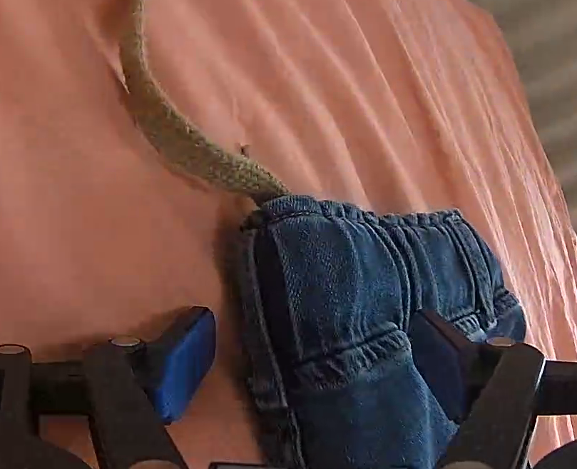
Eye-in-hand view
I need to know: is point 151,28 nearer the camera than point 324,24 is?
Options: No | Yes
Yes
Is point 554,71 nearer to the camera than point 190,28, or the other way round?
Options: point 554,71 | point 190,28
point 190,28
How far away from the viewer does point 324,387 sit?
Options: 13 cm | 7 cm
13 cm
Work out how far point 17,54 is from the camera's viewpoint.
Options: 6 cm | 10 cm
10 cm
